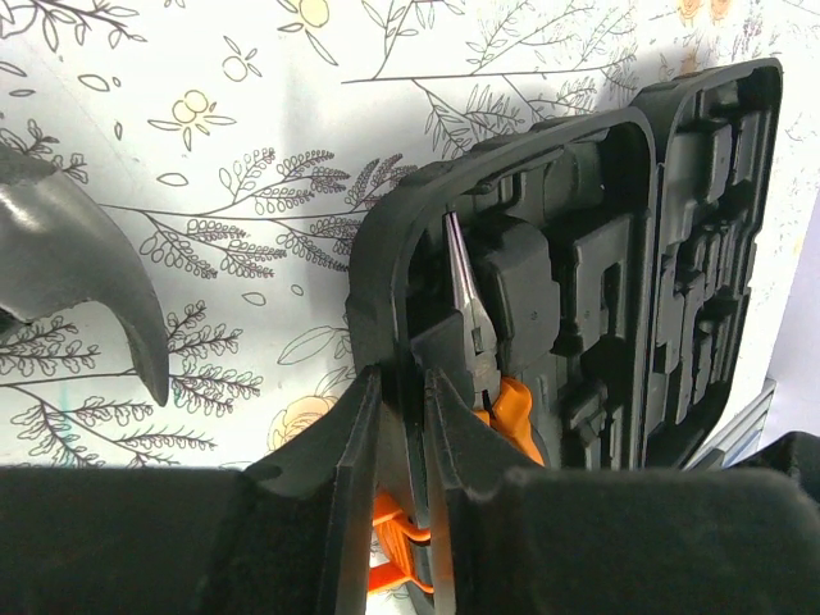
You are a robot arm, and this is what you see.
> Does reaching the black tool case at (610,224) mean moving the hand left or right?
right
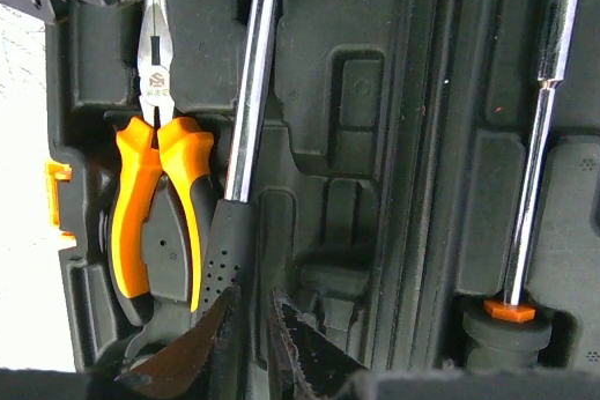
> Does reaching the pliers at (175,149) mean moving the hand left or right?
left
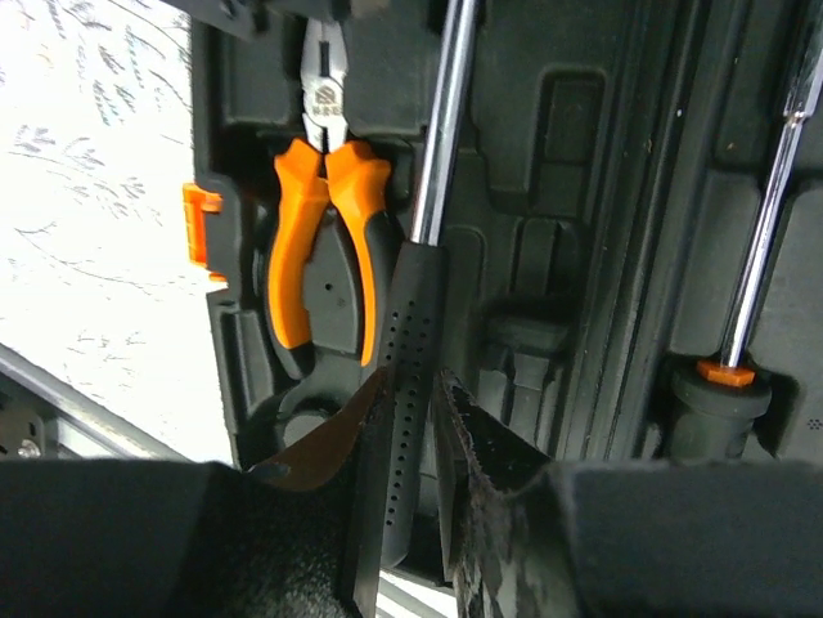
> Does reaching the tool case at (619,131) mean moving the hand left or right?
right
